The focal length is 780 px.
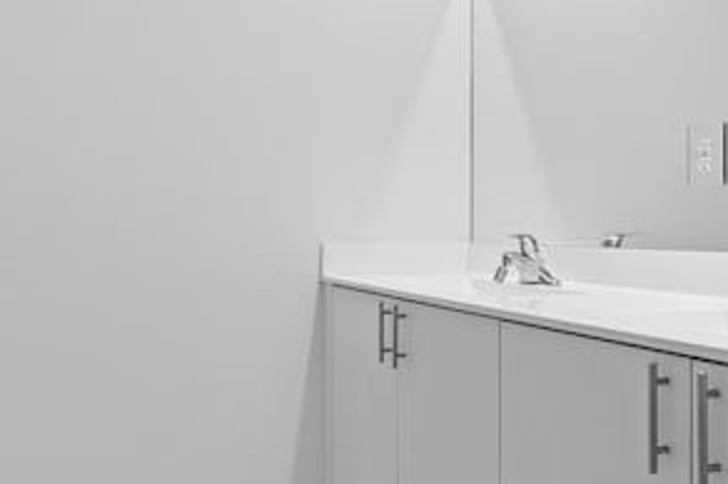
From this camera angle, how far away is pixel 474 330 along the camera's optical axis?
1.41 metres

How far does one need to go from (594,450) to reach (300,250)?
1.20 meters

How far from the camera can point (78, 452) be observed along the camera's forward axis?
6.33 ft

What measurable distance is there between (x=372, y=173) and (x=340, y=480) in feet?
2.81

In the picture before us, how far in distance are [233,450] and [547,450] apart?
112 cm

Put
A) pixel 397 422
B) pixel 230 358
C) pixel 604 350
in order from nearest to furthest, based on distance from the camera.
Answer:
pixel 604 350, pixel 397 422, pixel 230 358

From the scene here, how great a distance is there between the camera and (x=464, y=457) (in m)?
1.44

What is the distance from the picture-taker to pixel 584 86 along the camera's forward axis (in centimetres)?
204

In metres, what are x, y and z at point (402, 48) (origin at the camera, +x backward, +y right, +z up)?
(-2.32, 0.11, 0.58)

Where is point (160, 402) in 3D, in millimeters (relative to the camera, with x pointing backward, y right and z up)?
(-2014, -535, -420)

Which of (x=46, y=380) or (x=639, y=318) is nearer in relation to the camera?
(x=639, y=318)

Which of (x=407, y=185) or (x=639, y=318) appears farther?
(x=407, y=185)

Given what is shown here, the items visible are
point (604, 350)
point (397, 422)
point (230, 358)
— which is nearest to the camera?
point (604, 350)

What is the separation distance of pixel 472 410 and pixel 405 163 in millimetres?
1057

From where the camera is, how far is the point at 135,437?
6.53ft

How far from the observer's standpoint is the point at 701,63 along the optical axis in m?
1.67

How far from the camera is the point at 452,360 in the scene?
148 centimetres

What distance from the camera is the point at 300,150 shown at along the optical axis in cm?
217

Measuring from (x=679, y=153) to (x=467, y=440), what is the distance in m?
0.80

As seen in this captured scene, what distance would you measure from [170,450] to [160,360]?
0.24m

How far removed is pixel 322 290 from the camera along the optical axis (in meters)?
2.18

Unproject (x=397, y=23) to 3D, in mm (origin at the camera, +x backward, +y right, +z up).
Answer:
(-2315, 96, 651)
